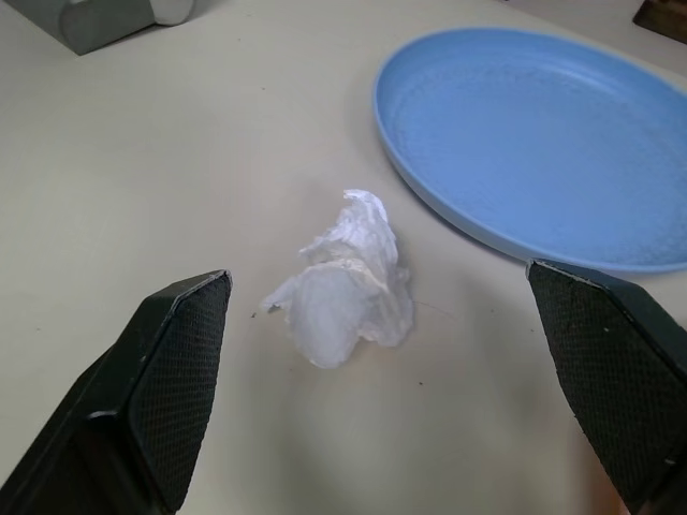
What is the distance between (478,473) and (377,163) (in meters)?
0.151

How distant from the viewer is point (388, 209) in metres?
0.203

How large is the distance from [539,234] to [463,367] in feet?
0.273

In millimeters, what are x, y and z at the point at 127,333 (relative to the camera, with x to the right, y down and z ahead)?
(-34, 12, 67)

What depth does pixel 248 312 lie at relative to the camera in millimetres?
159

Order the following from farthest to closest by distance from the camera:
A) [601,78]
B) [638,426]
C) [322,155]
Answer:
[601,78], [322,155], [638,426]

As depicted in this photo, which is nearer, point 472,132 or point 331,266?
point 331,266

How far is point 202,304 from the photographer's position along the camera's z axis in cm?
8.3

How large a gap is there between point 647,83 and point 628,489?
284 mm

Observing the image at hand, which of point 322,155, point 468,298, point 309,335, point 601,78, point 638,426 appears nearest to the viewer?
point 638,426

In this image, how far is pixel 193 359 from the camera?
0.077m

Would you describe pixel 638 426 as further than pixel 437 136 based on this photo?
No

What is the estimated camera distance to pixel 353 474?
0.129 meters

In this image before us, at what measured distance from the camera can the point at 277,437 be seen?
130 mm

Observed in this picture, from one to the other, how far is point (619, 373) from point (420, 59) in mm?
240

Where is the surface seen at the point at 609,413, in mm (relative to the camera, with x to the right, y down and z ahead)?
(45, 27, 71)

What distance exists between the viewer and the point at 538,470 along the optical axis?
0.427 ft

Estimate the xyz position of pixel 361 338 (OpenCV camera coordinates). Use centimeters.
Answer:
(0.8, 3.1, 15.9)

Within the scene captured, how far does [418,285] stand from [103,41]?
252 mm

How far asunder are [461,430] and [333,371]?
47 millimetres

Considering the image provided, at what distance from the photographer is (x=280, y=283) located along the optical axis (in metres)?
0.170

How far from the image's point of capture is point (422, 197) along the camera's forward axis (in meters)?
0.200
